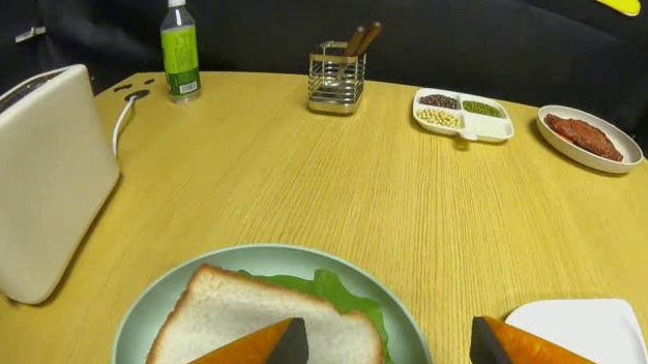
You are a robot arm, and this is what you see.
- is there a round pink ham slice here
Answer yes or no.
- No.
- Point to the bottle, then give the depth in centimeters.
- [179, 50], 50.0 centimeters
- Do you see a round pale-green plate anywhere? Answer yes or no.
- Yes.
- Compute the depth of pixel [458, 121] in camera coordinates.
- Around 44.8 centimeters.
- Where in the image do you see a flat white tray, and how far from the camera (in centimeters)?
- [584, 331], 17.7 centimeters
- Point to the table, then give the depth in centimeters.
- [366, 196], 33.3 centimeters
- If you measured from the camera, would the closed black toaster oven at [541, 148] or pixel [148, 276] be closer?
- I can't spot any closed black toaster oven.
